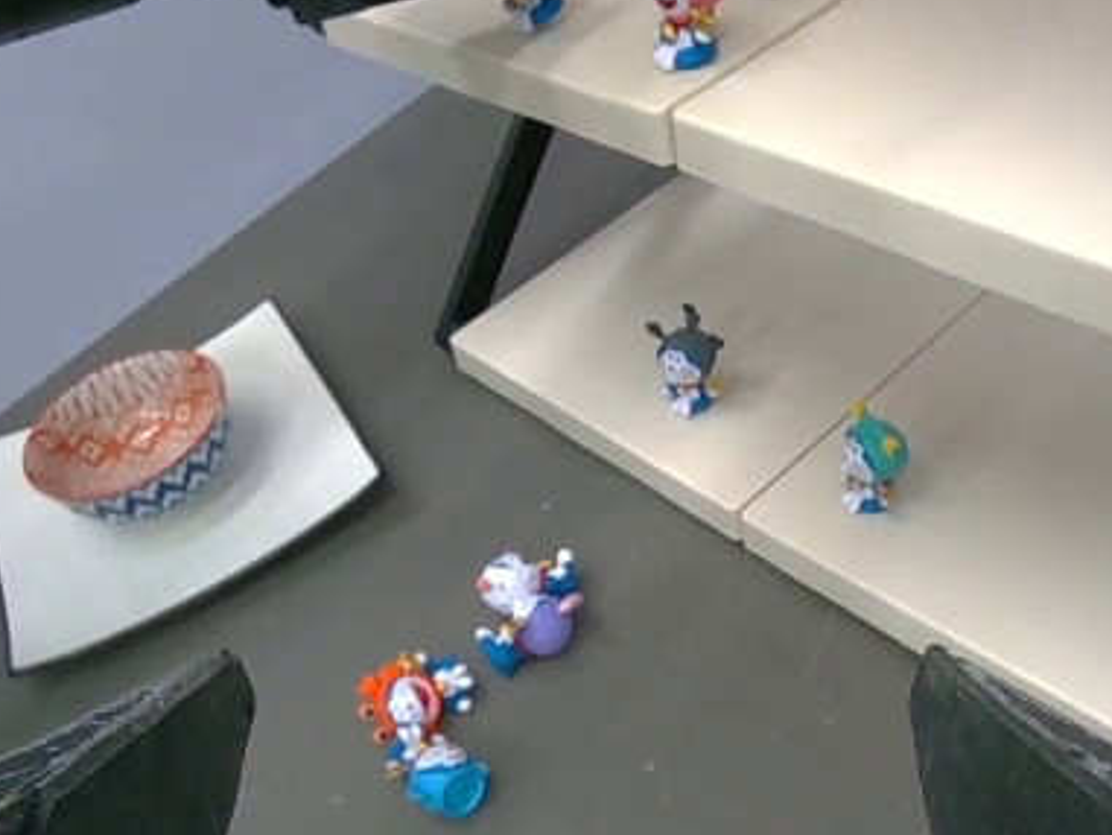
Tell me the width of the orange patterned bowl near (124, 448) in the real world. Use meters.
around 0.111 meters

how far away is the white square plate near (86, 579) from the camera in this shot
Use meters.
around 0.622 meters

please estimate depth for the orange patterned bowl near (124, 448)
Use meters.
around 0.666 meters

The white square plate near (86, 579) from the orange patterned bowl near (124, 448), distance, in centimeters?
around 8.6 centimeters

